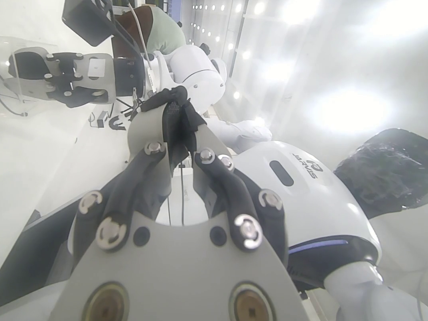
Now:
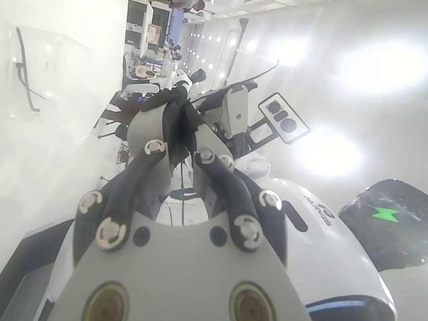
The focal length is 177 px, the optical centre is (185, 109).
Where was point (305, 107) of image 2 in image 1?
[323, 67]
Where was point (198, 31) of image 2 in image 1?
[200, 2]
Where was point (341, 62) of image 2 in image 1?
[362, 9]
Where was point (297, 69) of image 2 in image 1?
[312, 25]
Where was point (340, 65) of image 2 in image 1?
[362, 12]
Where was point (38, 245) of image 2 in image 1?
[65, 218]
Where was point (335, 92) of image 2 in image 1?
[357, 45]
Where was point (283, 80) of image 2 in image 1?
[296, 41]
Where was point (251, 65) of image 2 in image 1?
[261, 30]
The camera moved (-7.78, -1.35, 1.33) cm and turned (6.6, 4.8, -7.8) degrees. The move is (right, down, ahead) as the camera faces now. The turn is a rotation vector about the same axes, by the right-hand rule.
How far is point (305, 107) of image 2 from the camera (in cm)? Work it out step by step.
In image 1: (323, 67)
Lens distortion: small
With the camera's turn undone = (323, 67) rotated by (-6.6, -4.8, 7.8) degrees = (302, 106)
Shift in x = 302 − 305 = -3 px, too small to triangulate
Depth by eye ≈ 412.7 cm
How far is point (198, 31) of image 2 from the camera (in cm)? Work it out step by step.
In image 1: (200, 2)
Lens distortion: small
With the camera's turn undone = (200, 2) rotated by (-6.6, -4.8, 7.8) degrees = (197, 30)
Shift in x = 197 − 198 = -1 px, too small to triangulate
Depth by eye ≈ 666.0 cm
